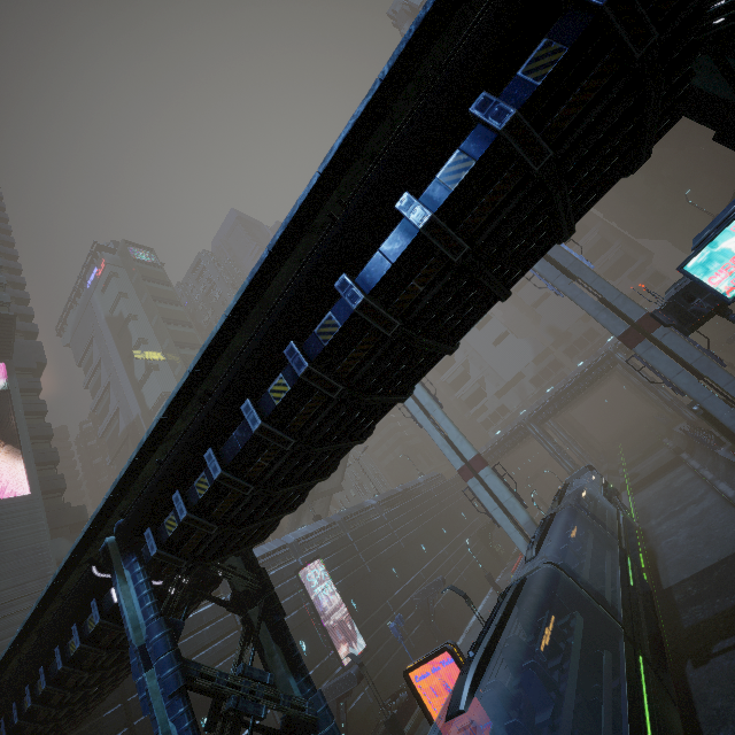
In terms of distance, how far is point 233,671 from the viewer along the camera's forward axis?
870cm

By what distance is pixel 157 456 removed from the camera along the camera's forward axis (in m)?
7.51

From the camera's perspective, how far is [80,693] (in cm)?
1062

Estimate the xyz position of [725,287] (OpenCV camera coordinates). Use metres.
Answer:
(9.13, -2.04, 9.38)

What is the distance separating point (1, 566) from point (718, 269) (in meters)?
40.2

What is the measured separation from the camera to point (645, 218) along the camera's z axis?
76938 mm

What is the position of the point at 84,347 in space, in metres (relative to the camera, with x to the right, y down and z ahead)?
(-55.85, -3.96, 72.50)

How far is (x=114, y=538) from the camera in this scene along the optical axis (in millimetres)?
8820

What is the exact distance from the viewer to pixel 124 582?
27.3 feet

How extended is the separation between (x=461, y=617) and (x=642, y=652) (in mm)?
26152

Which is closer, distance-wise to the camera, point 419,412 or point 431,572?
point 419,412

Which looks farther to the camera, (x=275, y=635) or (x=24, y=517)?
(x=24, y=517)

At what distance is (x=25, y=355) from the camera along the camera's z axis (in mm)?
39844

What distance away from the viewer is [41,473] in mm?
33312

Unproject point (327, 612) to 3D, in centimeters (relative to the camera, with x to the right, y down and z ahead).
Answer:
(-275, 1702, 2552)

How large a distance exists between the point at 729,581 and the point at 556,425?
4761 centimetres

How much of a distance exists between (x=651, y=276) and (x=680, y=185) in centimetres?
2548

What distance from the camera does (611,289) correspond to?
2322 centimetres

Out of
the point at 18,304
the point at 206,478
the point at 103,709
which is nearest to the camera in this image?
the point at 206,478

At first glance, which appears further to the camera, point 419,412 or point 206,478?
point 419,412

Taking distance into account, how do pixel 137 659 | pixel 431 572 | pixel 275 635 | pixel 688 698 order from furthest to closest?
pixel 431 572
pixel 688 698
pixel 275 635
pixel 137 659

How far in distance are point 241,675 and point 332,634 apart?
2018cm

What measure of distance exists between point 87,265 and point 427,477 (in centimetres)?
7653
